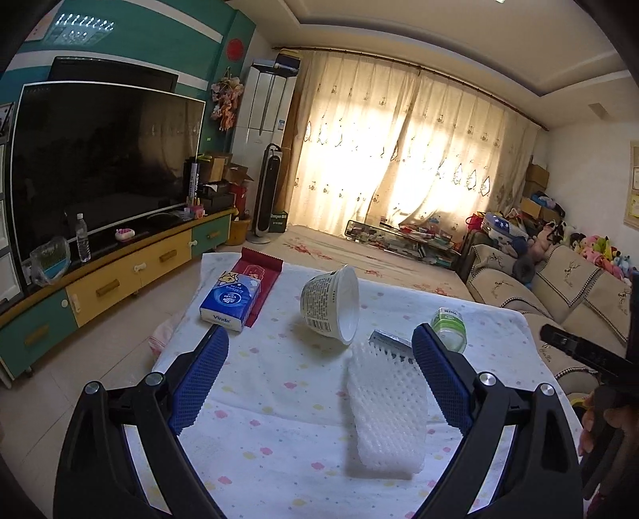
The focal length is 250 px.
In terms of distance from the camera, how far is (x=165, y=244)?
52.14 inches

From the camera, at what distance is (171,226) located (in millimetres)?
1363

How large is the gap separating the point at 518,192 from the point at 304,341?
10.501 ft

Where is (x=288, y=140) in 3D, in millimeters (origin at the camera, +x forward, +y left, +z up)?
(2509, 328, 1384)

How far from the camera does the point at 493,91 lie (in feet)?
5.600

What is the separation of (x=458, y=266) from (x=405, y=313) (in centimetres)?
236.0

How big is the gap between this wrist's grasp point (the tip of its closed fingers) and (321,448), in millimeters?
121

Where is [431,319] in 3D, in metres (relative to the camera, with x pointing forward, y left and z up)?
(0.361, -0.185, -0.091)

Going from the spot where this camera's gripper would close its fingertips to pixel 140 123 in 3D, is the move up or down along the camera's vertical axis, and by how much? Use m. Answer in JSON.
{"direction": "up", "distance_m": 0.892}

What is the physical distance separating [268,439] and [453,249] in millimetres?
2717

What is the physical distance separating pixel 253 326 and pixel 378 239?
2.396m

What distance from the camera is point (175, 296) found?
1.343 m

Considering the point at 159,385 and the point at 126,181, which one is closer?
the point at 159,385

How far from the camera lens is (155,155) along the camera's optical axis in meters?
1.273

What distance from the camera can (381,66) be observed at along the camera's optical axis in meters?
2.043

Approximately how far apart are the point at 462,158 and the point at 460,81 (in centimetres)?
97.3

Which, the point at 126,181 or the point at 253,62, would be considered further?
the point at 253,62

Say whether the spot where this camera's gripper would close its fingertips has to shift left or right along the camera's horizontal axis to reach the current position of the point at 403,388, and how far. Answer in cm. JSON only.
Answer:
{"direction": "right", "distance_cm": 9.4}

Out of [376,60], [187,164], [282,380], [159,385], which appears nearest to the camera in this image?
[159,385]

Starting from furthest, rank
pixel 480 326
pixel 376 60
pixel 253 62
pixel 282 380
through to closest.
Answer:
pixel 376 60, pixel 253 62, pixel 480 326, pixel 282 380

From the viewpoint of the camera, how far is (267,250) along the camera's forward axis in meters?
1.813

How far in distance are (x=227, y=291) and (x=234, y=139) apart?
2.340 m

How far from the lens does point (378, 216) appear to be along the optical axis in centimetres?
275.1

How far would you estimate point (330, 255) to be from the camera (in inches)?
79.60

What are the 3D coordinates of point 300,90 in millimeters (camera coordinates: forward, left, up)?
(2332, 190, 2002)

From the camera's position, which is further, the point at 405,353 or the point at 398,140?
the point at 398,140

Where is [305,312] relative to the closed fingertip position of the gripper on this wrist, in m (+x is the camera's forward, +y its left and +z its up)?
(0.141, 0.013, -0.020)
